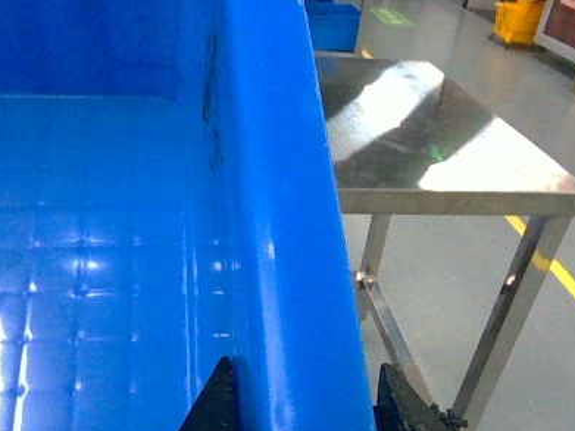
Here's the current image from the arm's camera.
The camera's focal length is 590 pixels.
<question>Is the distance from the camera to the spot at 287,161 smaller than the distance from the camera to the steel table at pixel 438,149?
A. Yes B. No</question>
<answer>A</answer>
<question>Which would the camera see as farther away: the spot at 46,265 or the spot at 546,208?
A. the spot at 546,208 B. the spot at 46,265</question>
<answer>A</answer>
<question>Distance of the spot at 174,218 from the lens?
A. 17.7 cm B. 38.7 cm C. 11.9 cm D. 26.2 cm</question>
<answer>D</answer>
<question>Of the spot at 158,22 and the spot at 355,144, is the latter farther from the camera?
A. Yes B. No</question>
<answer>A</answer>
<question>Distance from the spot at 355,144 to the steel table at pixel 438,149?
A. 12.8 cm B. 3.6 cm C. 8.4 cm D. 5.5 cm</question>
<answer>A</answer>
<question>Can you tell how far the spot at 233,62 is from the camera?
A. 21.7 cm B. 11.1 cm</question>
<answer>B</answer>
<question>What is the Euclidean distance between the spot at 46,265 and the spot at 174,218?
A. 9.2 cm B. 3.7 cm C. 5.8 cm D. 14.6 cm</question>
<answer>C</answer>
